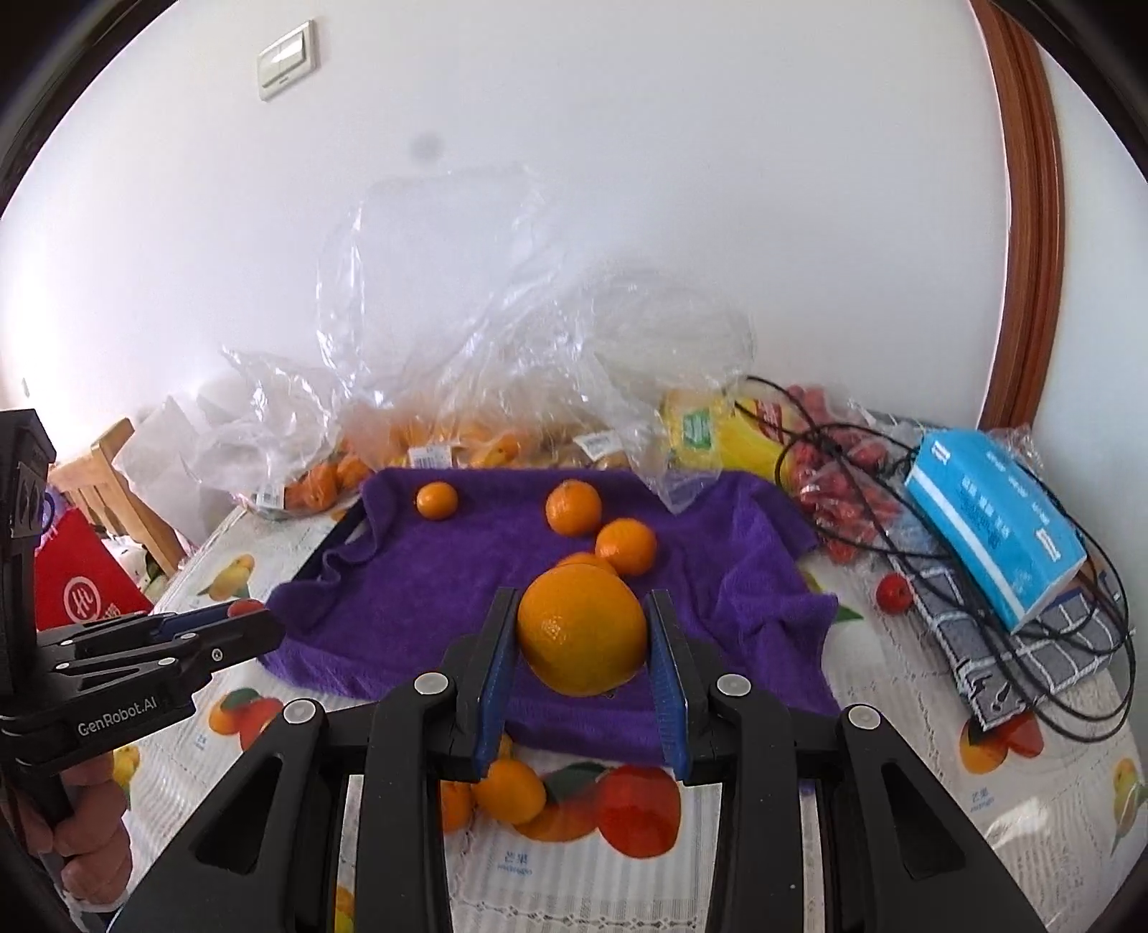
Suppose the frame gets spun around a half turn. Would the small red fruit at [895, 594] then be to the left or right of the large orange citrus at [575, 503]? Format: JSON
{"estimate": "left"}

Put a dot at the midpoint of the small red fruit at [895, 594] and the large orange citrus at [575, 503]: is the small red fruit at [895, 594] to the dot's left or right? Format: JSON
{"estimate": "right"}

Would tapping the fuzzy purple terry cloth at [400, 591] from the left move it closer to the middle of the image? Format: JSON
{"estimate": "yes"}

